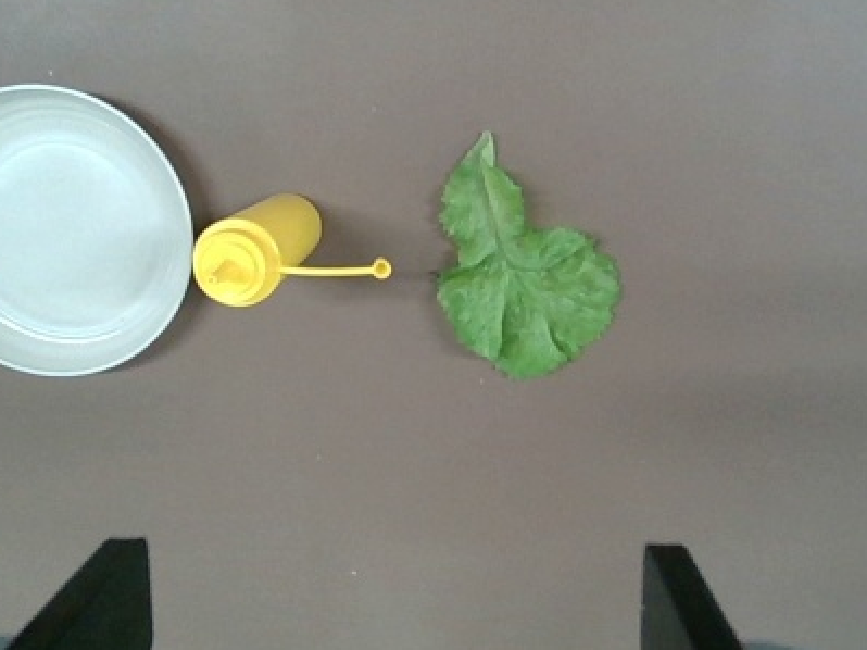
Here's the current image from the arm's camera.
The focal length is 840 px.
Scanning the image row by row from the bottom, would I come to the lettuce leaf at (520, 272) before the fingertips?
no

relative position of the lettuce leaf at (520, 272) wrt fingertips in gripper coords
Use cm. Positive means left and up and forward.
-5.6, 0.2, 41.5

